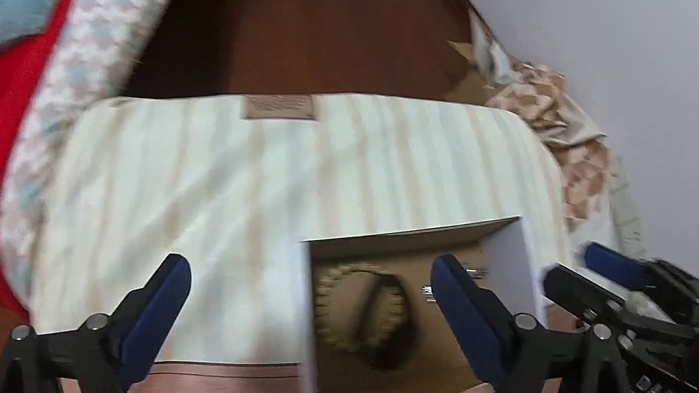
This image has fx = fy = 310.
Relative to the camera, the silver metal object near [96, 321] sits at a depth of 0.06 m.
